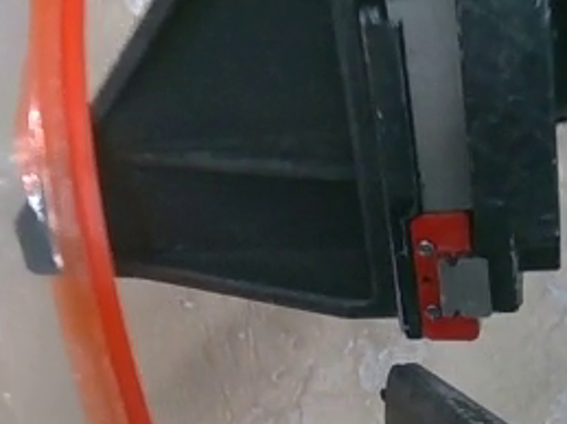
### What is the distance between the camera and point (198, 381)?
About 27cm

### Tell me which of point (371, 311) and point (204, 313) sits nearer to the lens.
Point (371, 311)

### What's the camera depth reading for point (60, 226)?
About 15cm

### What's the range from the camera to point (366, 36)?
About 11cm

### What's the distance from my viewpoint to point (119, 103)?
About 15cm

